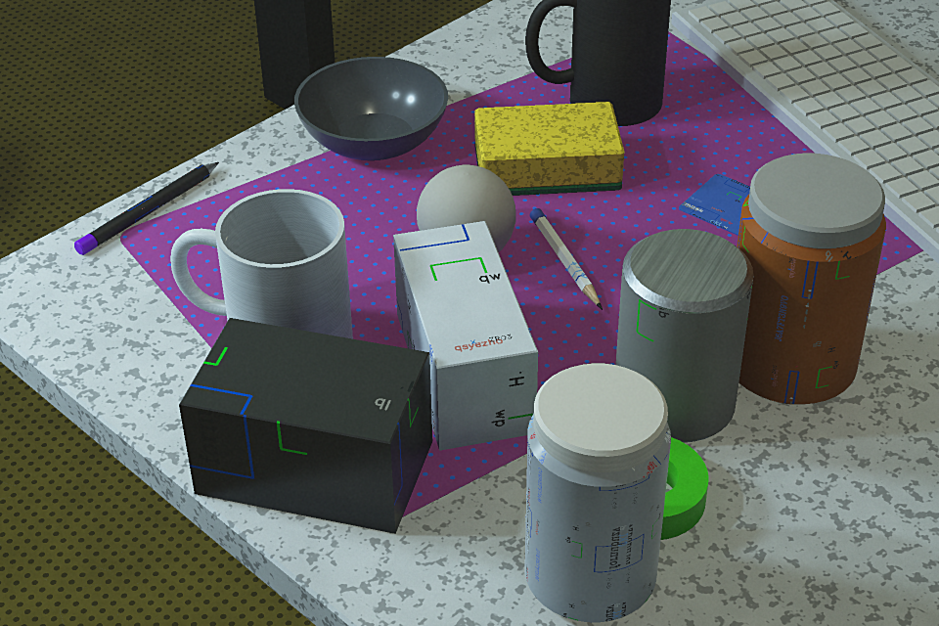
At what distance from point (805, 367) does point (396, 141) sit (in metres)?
0.349

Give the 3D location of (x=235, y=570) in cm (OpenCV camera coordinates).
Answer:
(-30.1, 33.1, 205.4)

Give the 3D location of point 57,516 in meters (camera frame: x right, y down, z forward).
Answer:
(-0.549, 0.271, 2.127)

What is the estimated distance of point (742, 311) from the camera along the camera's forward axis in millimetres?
900

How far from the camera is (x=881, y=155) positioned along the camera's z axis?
1150 mm

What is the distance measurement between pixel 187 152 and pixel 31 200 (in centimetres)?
27.7

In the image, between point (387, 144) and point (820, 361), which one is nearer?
point (820, 361)

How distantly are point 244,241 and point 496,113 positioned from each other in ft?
0.819

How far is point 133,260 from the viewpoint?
42.93 inches

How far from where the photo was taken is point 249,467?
89.5 cm

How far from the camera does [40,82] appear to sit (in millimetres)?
2942

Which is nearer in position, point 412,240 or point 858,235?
point 858,235

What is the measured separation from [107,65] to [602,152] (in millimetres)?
2046

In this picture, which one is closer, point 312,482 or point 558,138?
point 312,482

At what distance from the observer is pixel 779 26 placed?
4.218 feet

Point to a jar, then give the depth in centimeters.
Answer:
(809, 275), 90.4 centimeters

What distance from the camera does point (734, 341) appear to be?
910 mm

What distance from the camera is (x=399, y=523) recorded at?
2.968ft

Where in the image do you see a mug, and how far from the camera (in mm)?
(276, 241), 1012 mm
